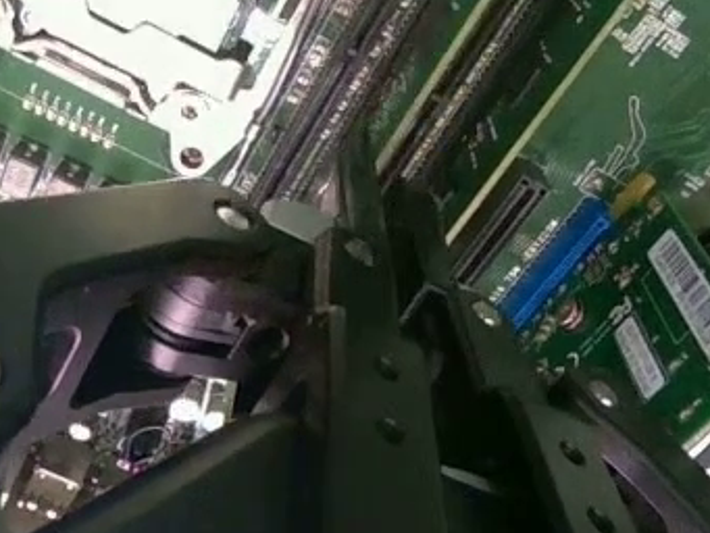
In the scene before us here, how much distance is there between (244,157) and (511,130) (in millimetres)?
61

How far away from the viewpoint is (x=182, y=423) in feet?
0.75

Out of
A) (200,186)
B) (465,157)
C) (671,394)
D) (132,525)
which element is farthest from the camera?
(465,157)

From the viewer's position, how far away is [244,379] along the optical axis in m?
0.12

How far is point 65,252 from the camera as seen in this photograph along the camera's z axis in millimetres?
91

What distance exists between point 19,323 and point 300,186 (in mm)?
116

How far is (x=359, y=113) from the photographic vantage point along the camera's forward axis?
0.590ft

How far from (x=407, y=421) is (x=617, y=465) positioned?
0.135 ft

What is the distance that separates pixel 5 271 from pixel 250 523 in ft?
0.12

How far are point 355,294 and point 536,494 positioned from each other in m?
0.04

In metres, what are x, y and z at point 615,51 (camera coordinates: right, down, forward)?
(0.054, -0.045, 0.174)

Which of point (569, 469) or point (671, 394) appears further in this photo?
point (671, 394)

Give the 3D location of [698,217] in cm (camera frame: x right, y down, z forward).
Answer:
(6.6, -1.0, 16.3)

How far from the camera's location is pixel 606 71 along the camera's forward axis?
0.578 ft

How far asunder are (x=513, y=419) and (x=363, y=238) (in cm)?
4.4

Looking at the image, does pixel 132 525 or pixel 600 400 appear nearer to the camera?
pixel 132 525

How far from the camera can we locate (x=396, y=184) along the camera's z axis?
0.531 feet

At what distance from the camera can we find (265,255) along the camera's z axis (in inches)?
4.68

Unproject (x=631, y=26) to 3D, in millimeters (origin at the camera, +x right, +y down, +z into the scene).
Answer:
(57, -49, 171)

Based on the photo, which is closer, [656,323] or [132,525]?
[132,525]

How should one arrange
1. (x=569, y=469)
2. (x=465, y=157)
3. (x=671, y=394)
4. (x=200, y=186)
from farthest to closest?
(x=465, y=157), (x=671, y=394), (x=200, y=186), (x=569, y=469)

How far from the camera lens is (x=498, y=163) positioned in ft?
0.53

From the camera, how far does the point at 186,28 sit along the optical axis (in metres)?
0.17
